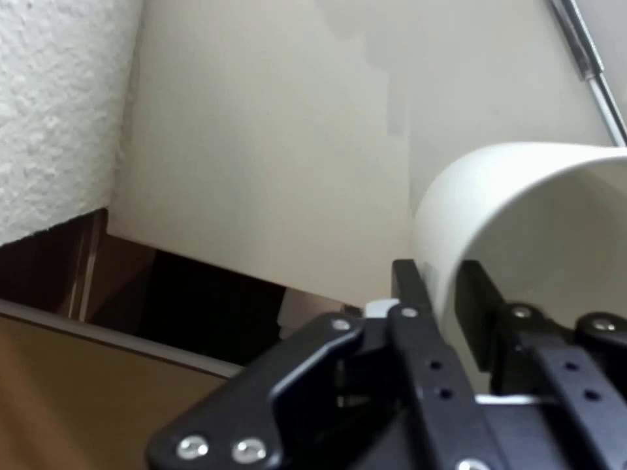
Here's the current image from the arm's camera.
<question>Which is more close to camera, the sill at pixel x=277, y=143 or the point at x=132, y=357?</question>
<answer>the sill at pixel x=277, y=143</answer>
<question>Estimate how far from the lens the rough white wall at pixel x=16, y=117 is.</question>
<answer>16.3 centimeters</answer>
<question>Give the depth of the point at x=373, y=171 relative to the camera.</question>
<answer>21.5 centimeters</answer>
